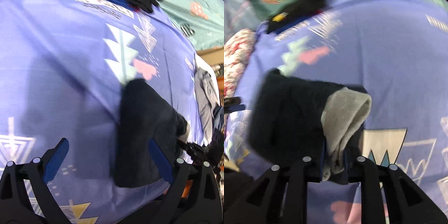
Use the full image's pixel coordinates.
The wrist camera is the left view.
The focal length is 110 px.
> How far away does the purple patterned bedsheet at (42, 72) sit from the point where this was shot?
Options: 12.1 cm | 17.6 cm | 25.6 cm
12.1 cm
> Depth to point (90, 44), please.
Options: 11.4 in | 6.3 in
6.3 in
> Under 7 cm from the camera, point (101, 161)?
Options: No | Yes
No
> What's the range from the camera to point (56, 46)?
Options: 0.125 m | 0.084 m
0.125 m
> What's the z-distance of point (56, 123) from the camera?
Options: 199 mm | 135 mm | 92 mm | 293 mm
135 mm
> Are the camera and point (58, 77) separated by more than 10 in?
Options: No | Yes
No
